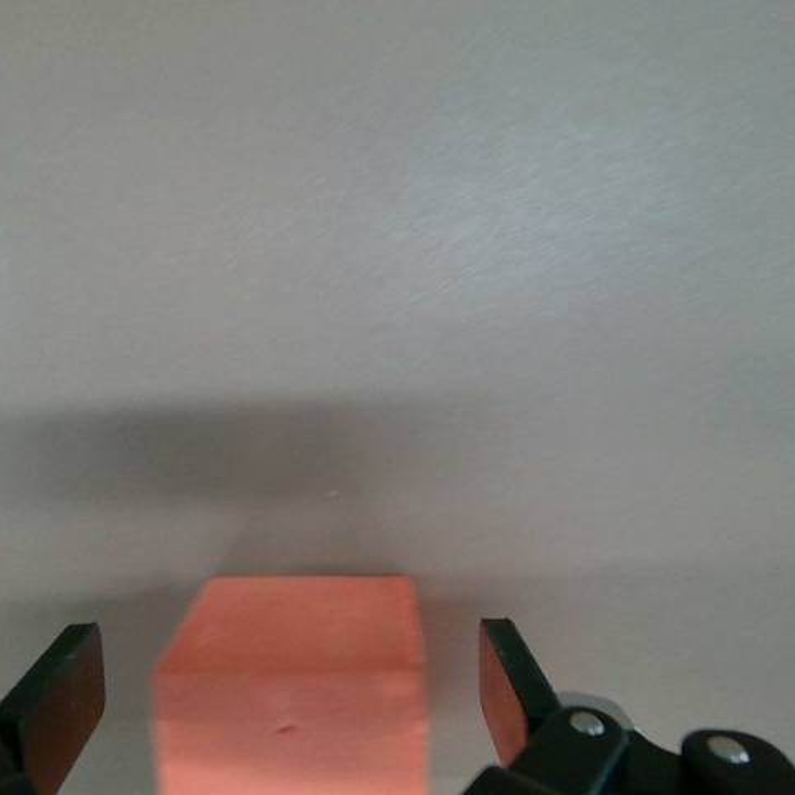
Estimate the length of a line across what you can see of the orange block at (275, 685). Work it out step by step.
Real span ≈ 6.1 cm
Edge pixels: (154, 685), (424, 685)
Span in pixels = 424 - 154 = 270 px
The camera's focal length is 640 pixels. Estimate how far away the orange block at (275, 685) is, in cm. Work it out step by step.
Depth = focal length × real span / span in pixels = 640 × 6.1 / 270 = 14.5 cm
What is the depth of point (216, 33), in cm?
18.1
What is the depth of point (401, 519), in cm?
19.4
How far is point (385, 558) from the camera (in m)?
0.196
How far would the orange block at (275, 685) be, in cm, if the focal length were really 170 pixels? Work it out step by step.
Depth = focal length × real span / span in pixels = 170 × 6.1 / 270 = 3.8 cm
